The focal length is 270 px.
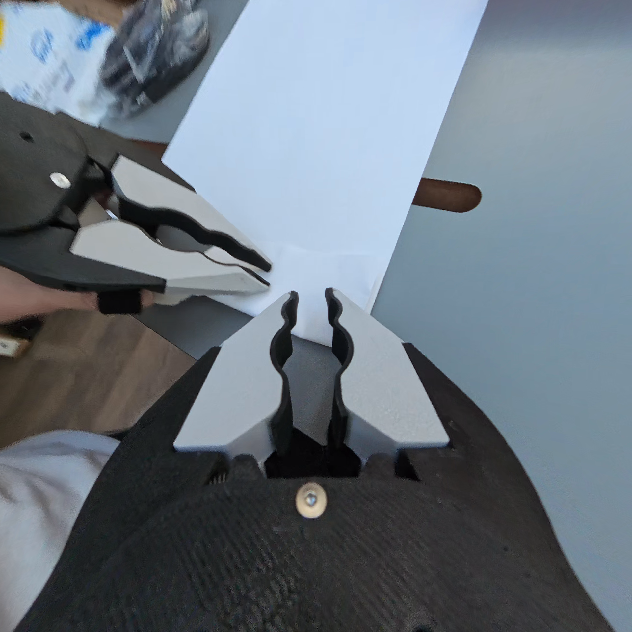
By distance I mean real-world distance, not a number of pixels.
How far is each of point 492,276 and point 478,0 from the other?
22.8 cm

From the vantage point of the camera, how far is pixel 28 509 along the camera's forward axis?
0.125 m

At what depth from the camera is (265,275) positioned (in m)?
0.197

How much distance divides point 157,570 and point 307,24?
0.407 meters

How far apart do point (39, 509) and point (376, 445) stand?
0.172 meters

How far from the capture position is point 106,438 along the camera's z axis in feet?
0.729

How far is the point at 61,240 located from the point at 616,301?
257 mm

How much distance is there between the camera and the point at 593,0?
169 millimetres

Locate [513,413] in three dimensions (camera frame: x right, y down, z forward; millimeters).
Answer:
(91, 45, 123)

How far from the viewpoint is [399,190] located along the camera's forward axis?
7.02 inches

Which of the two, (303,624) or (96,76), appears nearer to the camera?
(303,624)

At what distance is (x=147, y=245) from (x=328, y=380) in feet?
0.410

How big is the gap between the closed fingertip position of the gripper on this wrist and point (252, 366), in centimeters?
7.6

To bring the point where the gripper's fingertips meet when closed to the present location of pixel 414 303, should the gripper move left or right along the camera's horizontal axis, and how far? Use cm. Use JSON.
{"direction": "right", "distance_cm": 5.9}

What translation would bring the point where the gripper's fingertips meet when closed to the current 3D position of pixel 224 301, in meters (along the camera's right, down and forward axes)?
(-0.067, 0.002, 0.048)

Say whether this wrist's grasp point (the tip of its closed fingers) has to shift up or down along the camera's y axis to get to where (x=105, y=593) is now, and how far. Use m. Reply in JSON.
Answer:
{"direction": "down", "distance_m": 0.055}

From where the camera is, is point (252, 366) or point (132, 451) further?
point (252, 366)

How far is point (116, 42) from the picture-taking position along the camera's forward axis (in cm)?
33.8

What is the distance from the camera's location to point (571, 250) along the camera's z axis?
13.4cm

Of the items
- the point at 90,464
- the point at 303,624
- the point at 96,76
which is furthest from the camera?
the point at 96,76

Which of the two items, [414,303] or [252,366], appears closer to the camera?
[252,366]

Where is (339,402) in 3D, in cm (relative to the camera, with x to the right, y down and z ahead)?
(0.7, 2.4, 7.4)

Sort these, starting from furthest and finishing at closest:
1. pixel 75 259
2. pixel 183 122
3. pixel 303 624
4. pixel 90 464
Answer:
1. pixel 183 122
2. pixel 90 464
3. pixel 75 259
4. pixel 303 624

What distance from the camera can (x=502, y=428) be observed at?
0.123 meters

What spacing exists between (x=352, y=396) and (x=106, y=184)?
0.580 ft

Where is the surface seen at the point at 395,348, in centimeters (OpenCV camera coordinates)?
(2.8, 1.2, 9.3)

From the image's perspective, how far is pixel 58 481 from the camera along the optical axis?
15.7 centimetres
